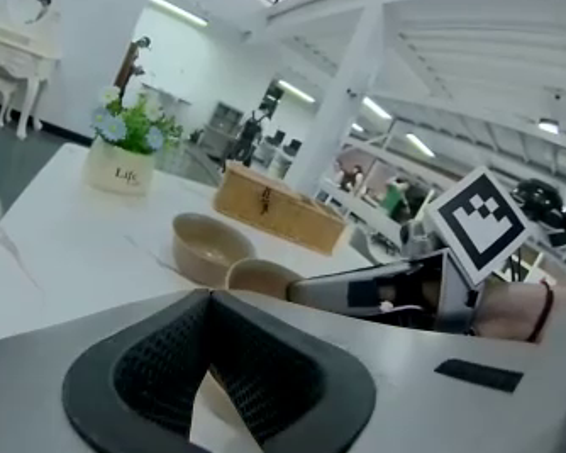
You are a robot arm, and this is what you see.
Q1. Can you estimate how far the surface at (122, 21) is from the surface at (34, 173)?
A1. Just about 1.654 m.

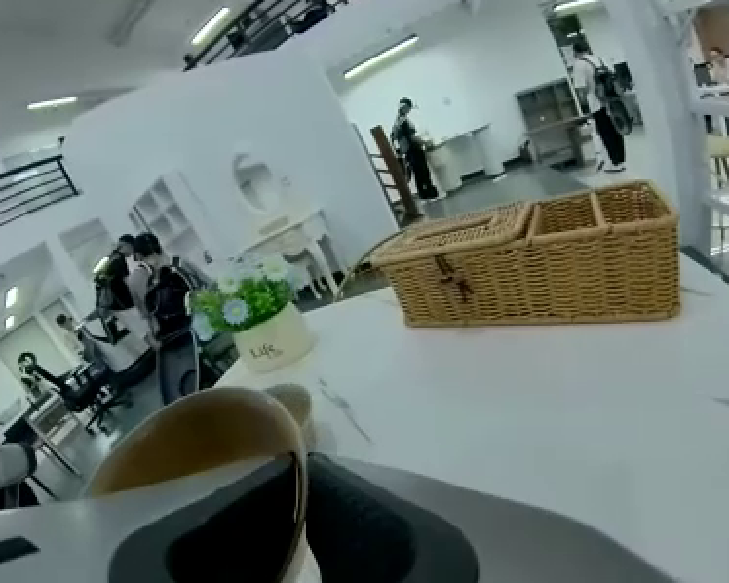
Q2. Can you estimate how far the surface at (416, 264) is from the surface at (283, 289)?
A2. Just about 0.186 m.

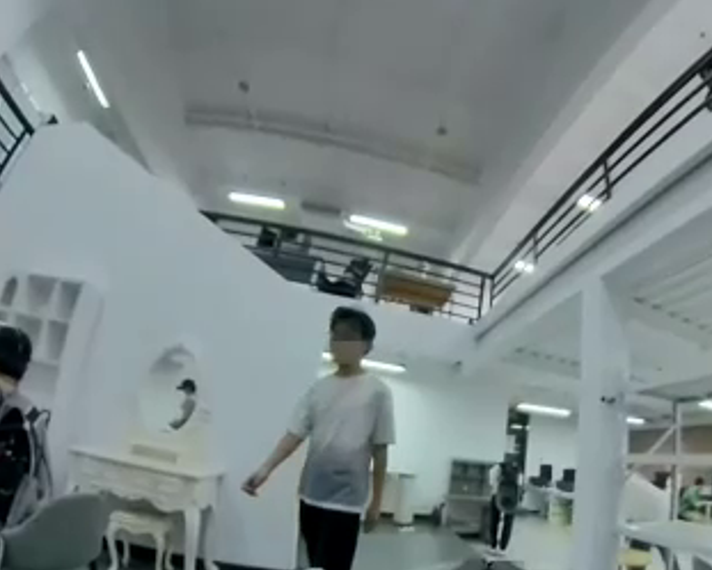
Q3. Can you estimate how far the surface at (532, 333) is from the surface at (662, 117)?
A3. Just about 2.228 m.

